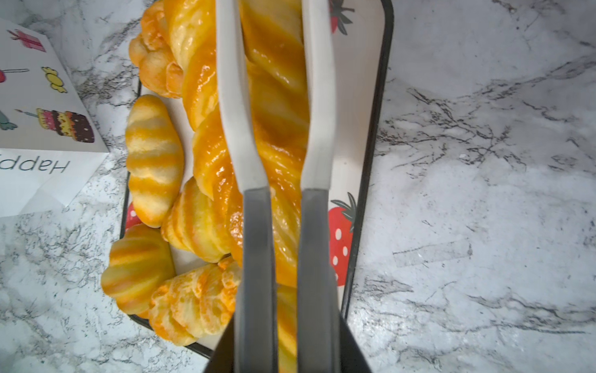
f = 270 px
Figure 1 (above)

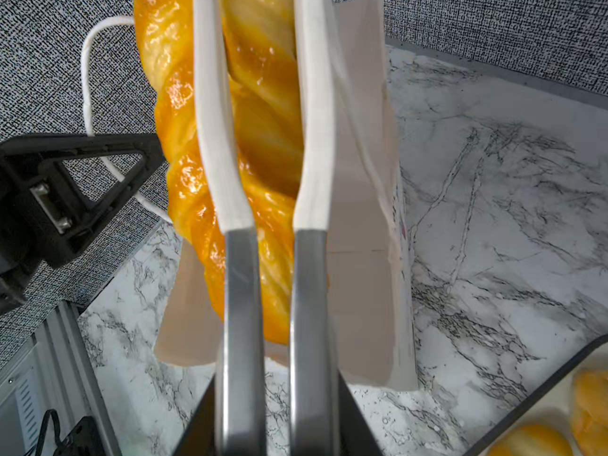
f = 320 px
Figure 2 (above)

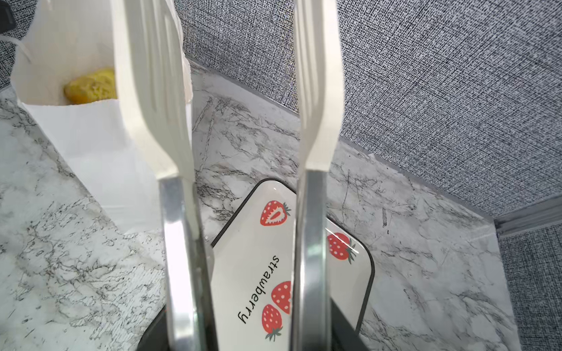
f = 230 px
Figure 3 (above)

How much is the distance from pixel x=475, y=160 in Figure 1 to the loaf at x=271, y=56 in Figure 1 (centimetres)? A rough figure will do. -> about 19 cm
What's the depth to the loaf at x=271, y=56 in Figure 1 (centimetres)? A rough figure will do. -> about 11 cm
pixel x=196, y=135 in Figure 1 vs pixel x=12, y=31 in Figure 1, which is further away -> pixel x=12, y=31 in Figure 1
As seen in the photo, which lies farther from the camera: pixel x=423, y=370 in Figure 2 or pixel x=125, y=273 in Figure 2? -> pixel x=125, y=273 in Figure 2
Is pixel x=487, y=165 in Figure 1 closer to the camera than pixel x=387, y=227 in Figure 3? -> yes
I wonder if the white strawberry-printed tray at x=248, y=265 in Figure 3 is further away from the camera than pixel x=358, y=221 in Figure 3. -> no
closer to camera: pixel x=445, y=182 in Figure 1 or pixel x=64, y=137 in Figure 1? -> pixel x=445, y=182 in Figure 1
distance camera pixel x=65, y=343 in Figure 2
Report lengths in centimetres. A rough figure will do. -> about 53 cm
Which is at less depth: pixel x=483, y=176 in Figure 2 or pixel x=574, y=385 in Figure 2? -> pixel x=574, y=385 in Figure 2
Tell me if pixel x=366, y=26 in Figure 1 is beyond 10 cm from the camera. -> yes
